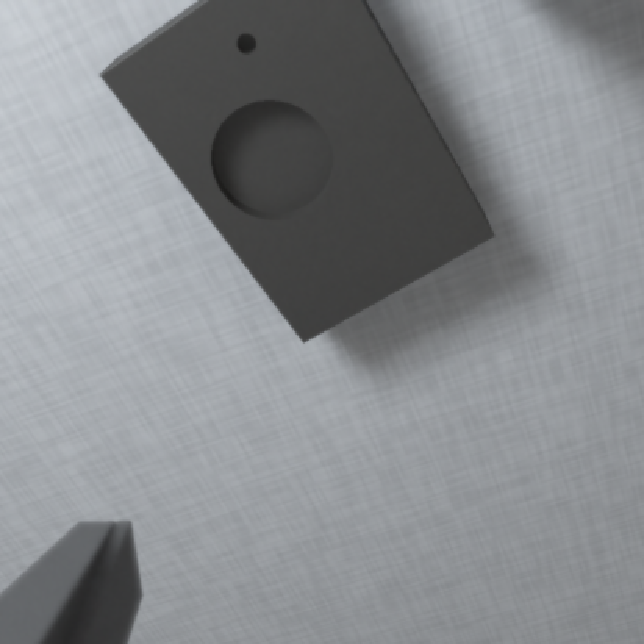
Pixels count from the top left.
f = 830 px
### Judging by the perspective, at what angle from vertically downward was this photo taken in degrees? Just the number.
29

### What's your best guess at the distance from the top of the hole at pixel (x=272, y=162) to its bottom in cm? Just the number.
0.7

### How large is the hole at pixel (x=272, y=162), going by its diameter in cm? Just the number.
4.5

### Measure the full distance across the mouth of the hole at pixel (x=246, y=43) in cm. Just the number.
0.7

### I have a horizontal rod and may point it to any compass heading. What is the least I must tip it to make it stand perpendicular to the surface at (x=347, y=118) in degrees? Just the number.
90

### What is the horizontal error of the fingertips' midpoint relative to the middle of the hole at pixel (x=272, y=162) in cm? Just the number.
3.4

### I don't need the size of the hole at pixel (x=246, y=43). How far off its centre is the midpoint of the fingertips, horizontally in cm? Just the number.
5.3

